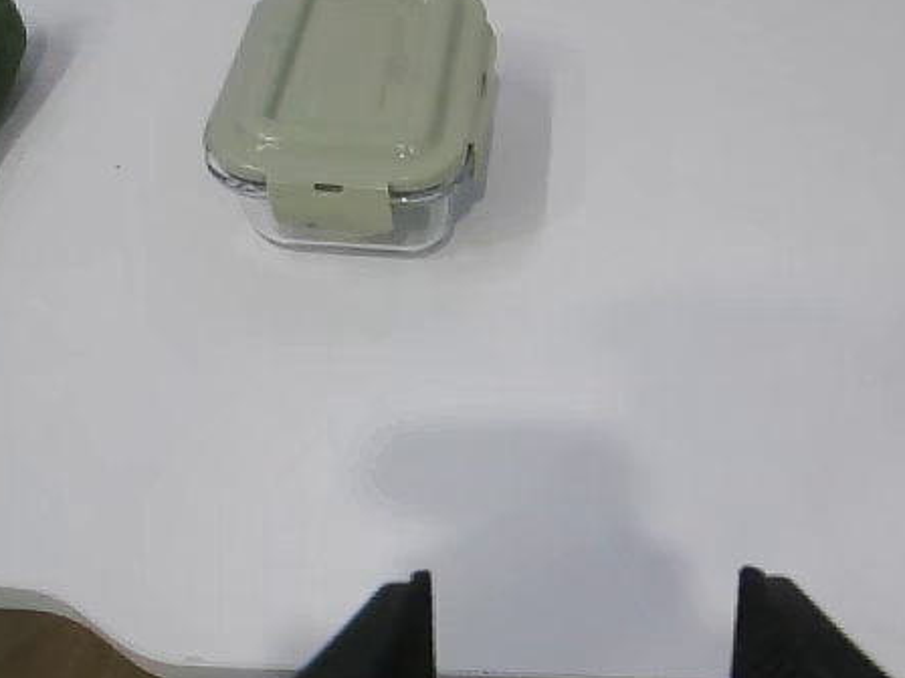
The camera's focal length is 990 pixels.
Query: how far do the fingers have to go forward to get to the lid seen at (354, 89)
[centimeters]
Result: 30.5
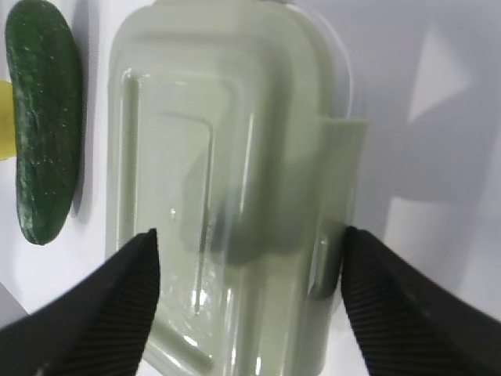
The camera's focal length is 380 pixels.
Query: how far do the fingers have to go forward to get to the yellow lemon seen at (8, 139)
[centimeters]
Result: 21.4
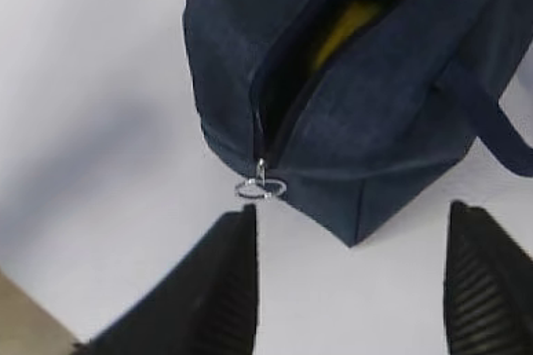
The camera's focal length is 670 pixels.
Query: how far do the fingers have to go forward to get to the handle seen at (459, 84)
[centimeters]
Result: 17.9
